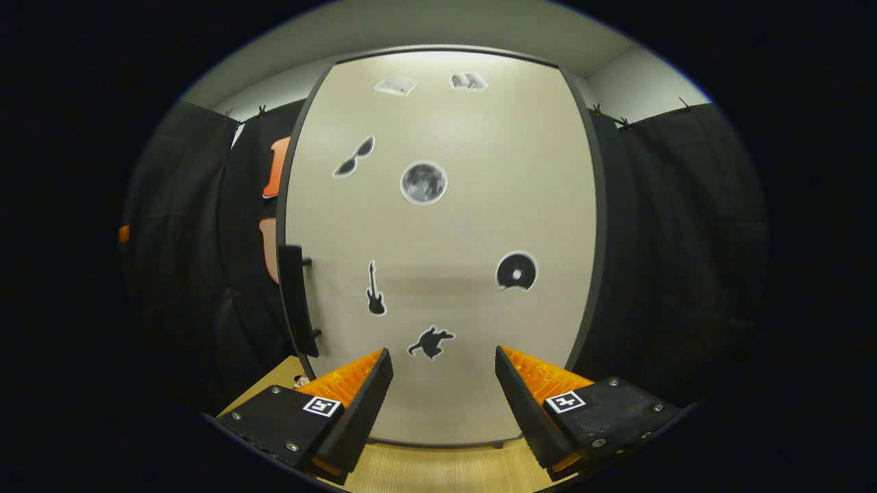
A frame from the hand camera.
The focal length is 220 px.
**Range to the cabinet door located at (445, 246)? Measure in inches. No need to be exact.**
9 inches

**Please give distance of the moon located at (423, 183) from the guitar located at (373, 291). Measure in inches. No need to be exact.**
6 inches

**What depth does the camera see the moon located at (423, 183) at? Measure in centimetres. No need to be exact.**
22 centimetres

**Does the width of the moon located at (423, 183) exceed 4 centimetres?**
Yes

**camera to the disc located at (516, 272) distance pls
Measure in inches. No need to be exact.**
9 inches

